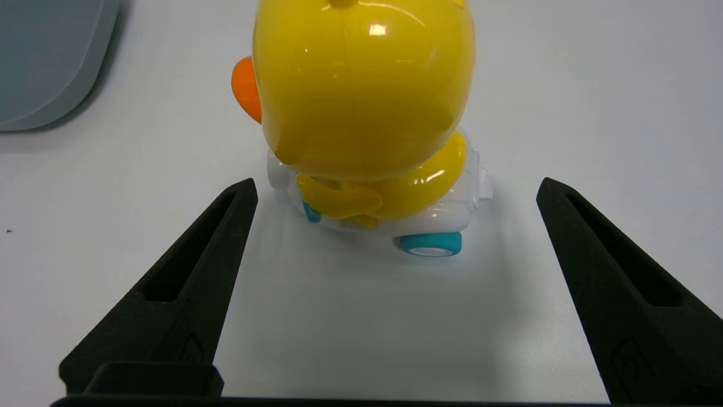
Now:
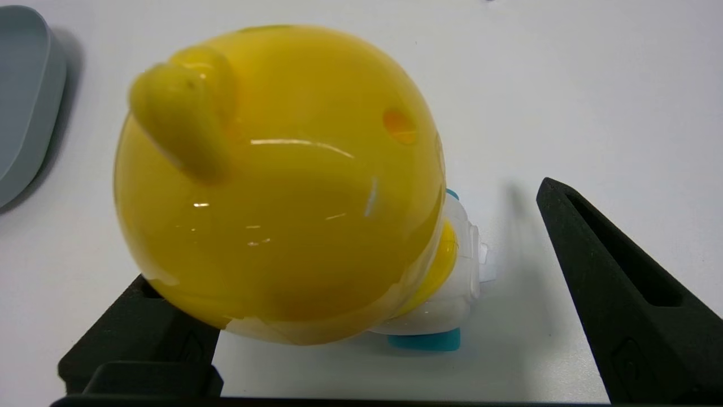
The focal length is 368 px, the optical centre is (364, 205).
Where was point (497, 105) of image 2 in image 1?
[504, 69]
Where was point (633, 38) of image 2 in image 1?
[625, 23]
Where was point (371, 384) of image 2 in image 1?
[378, 285]
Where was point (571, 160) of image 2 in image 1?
[563, 118]
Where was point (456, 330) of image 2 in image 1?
[458, 233]
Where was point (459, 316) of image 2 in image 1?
[461, 220]
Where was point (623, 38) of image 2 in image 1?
[617, 22]
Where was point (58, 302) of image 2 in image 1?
[103, 205]
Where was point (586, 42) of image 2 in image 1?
[586, 23]
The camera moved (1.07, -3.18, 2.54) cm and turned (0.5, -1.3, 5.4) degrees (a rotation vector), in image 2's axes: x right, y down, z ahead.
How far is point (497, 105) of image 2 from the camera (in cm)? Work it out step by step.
Match in image 1: (504, 69)
Lens distortion: small
Corrected for the turn = (504, 69) rotated by (-0.5, 1.3, -5.4) degrees = (500, 58)
Shift in y = 58 - 105 = -47 px
Pixels from centre = 58 - 205 = -147 px
Depth = (focal length * move down - pixels from centre * move ahead) / shift = (368 * (-3.18) - (-147) * 2.54) / (-47) = (-1170.24 - (-373.38)) / (-47) = -796.86 / (-47) = 17.0 cm
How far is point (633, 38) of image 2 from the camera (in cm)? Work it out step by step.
Match in image 1: (625, 23)
Lens distortion: small
Corrected for the turn = (625, 23) rotated by (-0.5, 1.3, -5.4) degrees = (618, 0)
Shift in y = 0 - 38 = -38 px
Pixels from centre = 0 - 205 = -205 px
Depth = (focal length * move down - pixels from centre * move ahead) / shift = (368 * (-3.18) - (-205) * 2.54) / (-38) = (-1170.24 - (-520.7)) / (-38) = -649.54 / (-38) = 17.1 cm
